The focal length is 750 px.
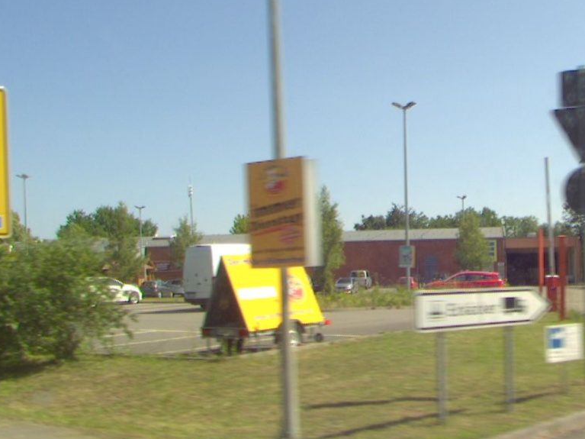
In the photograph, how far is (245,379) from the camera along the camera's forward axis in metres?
11.0

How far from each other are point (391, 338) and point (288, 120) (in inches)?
344

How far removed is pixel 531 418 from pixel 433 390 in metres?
2.22

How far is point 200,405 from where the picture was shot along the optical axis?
32.9 ft

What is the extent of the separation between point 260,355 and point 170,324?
32.7ft

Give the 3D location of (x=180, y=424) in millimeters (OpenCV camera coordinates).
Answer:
(-1270, 2294, 8872)

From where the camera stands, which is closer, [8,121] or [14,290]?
[8,121]

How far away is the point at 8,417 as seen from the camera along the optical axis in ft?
30.6

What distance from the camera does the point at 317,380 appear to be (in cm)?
1068

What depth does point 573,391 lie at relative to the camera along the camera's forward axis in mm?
8392

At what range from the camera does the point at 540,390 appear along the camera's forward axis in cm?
871

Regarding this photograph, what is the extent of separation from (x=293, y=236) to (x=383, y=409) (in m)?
2.45

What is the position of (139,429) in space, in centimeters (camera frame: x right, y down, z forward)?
(-164, 221, 841)

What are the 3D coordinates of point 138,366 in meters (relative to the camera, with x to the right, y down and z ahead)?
(-2.51, 2.36, 12.97)

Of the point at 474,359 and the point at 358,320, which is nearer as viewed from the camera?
the point at 474,359

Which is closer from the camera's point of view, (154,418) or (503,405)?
(503,405)

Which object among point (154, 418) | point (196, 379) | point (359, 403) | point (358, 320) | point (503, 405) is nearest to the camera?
point (503, 405)

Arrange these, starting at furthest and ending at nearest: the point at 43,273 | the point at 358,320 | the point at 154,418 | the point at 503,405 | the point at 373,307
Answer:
the point at 373,307
the point at 358,320
the point at 43,273
the point at 154,418
the point at 503,405

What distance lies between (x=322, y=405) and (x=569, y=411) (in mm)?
3028

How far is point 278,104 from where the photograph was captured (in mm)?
7478

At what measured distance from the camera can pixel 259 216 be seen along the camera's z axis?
24.6ft

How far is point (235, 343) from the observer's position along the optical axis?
12947 mm

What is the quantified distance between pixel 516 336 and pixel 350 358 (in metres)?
4.28
